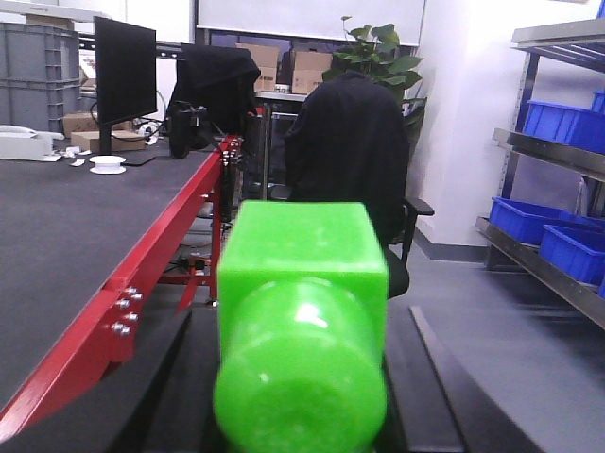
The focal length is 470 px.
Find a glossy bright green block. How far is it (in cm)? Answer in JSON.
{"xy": [303, 273], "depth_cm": 8.6}
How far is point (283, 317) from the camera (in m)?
0.079
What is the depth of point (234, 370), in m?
0.077
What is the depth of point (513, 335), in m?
2.198
